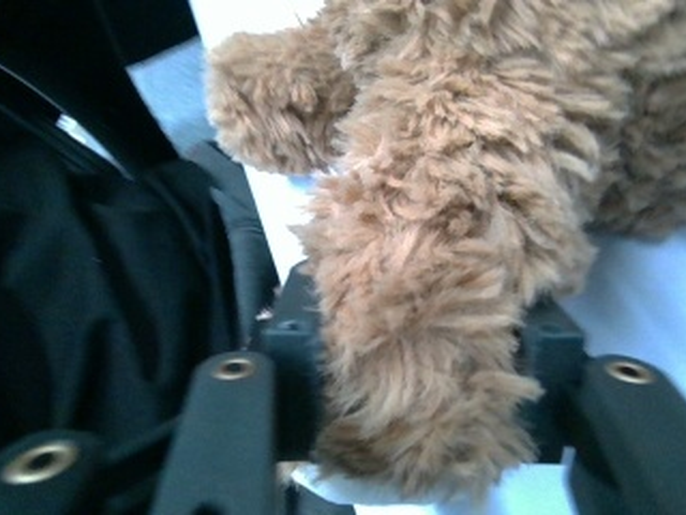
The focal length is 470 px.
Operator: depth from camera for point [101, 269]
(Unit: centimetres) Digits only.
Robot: 25.6
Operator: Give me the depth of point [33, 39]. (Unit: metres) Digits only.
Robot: 0.397
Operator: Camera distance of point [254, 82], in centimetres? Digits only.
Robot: 12.5
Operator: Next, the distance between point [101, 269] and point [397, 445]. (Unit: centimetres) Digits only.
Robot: 23.0
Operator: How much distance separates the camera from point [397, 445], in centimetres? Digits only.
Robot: 7.4
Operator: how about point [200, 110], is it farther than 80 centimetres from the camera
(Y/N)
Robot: Y
